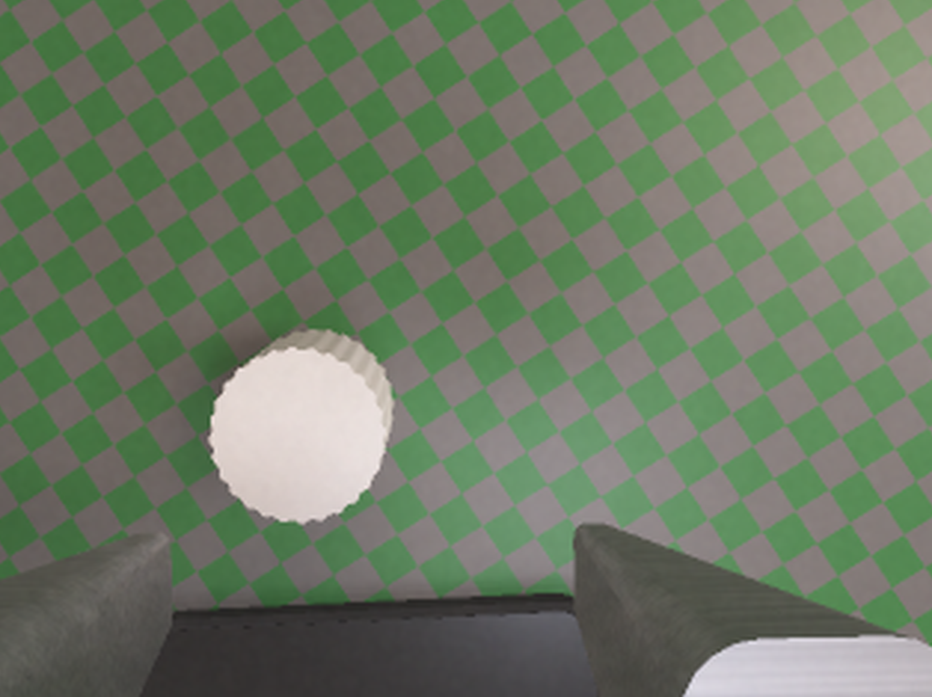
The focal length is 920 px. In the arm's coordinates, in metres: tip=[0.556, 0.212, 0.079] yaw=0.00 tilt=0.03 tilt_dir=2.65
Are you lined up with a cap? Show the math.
Cap: pixel (304, 425)
Spot straight below the gripper: (398, 450)
Error right in the picture: about -0.020 m
Error up in the picture: about 0.014 m
Picture right, in the arm's axes = (cos(yaw), sin(yaw)) = (cos(0.00), sin(0.00)) = (1.000, 0.000)
Picture up, in the arm's axes = (-sin(yaw), cos(yaw)) = (0.000, 1.000)
Move = error right * picture right + error up * picture up = -0.020 * (1.000, 0.000) + 0.014 * (0.000, 1.000) = (-0.020, 0.014) m
New position = tip + move = (0.556, 0.212) + (-0.020, 0.014) = (0.536, 0.226) m
Distance to move = sqrt((-0.020)^2 + 0.014^2) = 0.024 m
Lined up (within 0.02 m)? 0.024 >= 0.02, so no
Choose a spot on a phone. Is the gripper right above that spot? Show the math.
Phone: pixel (369, 680)
Spot straight below the gripper: (398, 450)
Error right in the picture: about -0.008 m
Error up in the picture: about -0.056 m
Picture right, in the arm's axes = (cos(yaw), sin(yaw)) = (cos(0.00), sin(0.00)) = (1.000, 0.000)
Picture up, in the arm's axes = (-sin(yaw), cos(yaw)) = (0.000, 1.000)
Move = error right * picture right + error up * picture up = -0.008 * (1.000, 0.000) + (-0.056) * (0.000, 1.000) = (-0.008, -0.056) m
New position = tip + move = (0.556, 0.212) + (-0.008, -0.056) = (0.548, 0.156) m
Distance to move = sqrt((-0.008)^2 + (-0.056)^2) = 0.057 m
Lined up (within 0.02 m)? 0.057 >= 0.02, so no
